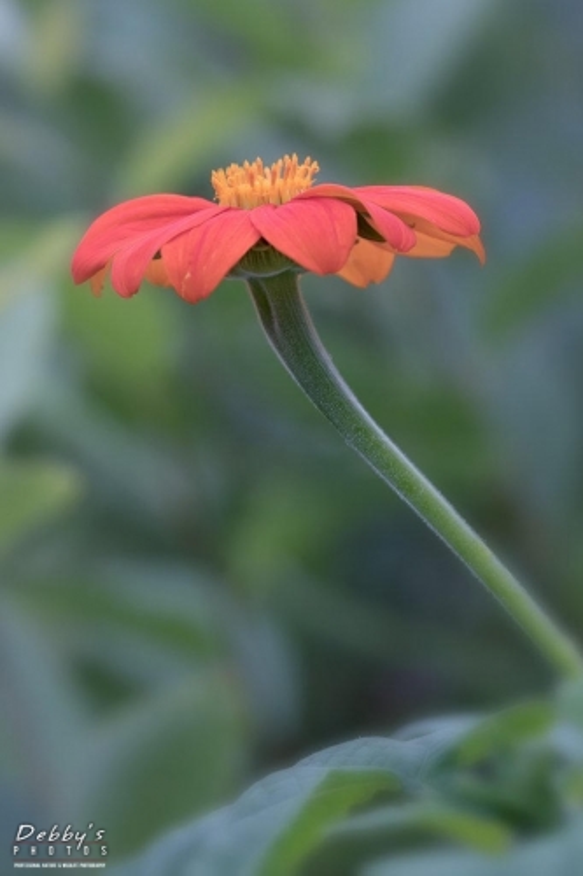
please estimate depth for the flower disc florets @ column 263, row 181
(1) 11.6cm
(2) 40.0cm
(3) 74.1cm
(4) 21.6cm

(2) 40.0cm

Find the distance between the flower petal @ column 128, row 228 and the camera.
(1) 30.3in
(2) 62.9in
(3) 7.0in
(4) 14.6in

(4) 14.6in

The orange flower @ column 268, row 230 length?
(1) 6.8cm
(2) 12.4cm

(1) 6.8cm

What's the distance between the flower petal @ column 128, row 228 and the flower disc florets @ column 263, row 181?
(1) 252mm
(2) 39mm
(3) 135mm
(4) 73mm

(2) 39mm

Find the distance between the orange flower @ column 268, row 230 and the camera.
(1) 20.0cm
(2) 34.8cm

(2) 34.8cm

